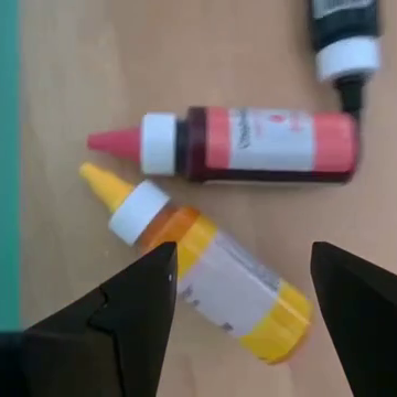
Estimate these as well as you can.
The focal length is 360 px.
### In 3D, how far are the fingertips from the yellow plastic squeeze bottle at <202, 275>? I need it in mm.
44 mm in a straight line.

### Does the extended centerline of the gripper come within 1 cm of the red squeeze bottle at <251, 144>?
No.

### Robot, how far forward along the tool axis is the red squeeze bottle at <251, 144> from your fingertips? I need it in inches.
Close to 2.1 in.

